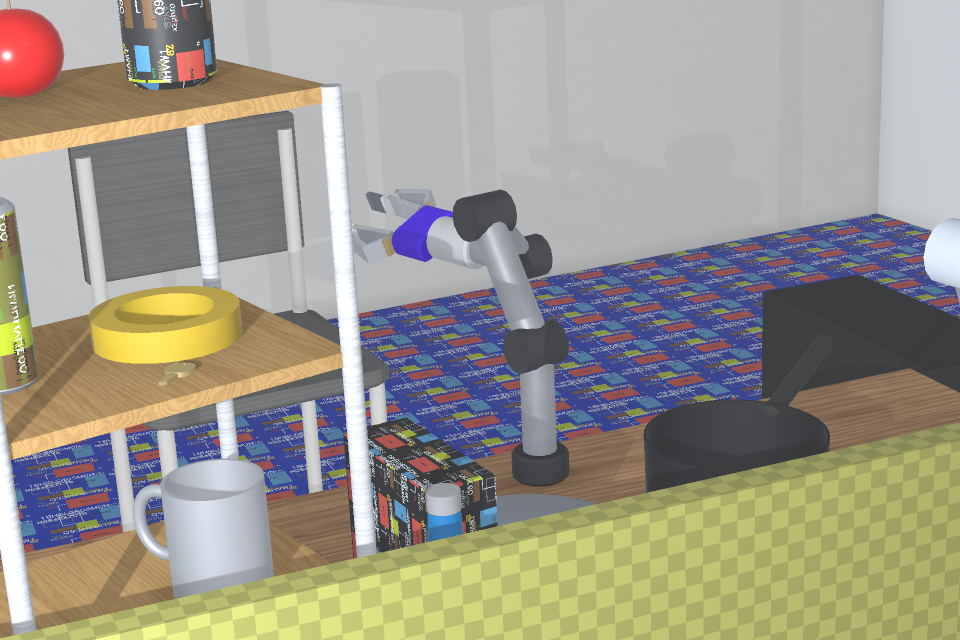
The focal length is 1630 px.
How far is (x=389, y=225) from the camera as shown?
15.062ft

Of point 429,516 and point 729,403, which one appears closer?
point 429,516

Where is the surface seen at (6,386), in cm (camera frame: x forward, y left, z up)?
(115.0, 33.3, -4.7)

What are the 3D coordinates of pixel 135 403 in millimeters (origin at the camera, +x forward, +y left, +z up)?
(1127, 238, -58)

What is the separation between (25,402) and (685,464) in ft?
2.56

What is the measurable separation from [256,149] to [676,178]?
7.165 feet

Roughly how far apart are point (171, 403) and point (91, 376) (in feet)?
0.28

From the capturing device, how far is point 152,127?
107.5 centimetres

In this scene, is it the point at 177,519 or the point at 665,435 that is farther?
the point at 665,435

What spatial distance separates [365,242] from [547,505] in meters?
0.49

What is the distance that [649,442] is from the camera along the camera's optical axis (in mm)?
1810

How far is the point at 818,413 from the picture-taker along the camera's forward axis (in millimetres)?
2116

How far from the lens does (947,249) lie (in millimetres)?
1426

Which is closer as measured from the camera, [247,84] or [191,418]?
[247,84]

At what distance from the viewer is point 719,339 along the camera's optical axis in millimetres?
4271

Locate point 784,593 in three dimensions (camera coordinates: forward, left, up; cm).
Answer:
(84.1, -15.7, -14.1)

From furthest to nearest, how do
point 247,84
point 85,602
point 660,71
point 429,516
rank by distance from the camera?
point 660,71 → point 429,516 → point 85,602 → point 247,84

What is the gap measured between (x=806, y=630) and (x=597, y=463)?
3.756 ft

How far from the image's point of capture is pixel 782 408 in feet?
6.04

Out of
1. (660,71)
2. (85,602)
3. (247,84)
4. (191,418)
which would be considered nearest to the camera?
(247,84)

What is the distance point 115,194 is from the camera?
9.683 feet

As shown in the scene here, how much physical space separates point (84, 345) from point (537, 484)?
2.624ft

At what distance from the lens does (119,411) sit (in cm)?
111.4
